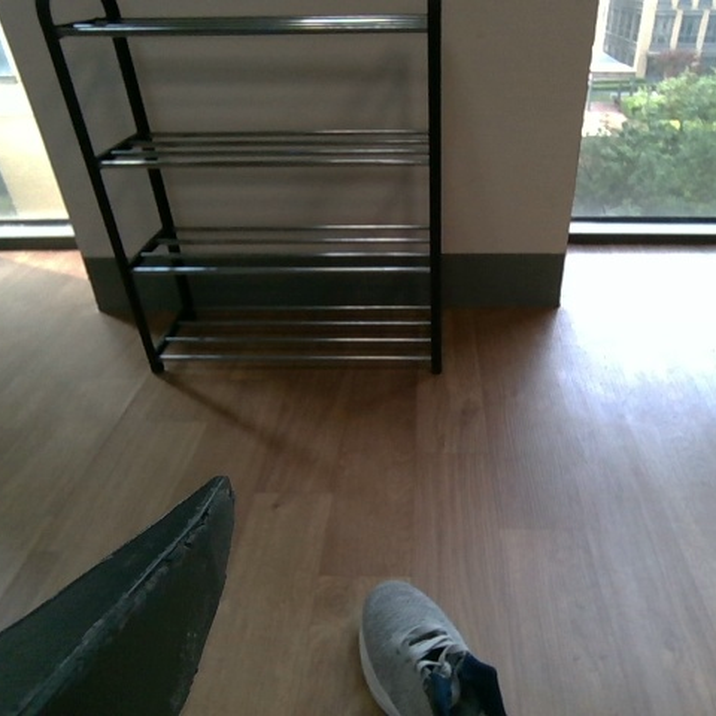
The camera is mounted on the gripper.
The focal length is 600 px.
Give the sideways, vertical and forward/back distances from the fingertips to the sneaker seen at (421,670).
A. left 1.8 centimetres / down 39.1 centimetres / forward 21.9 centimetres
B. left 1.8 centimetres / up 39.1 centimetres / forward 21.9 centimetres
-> A.
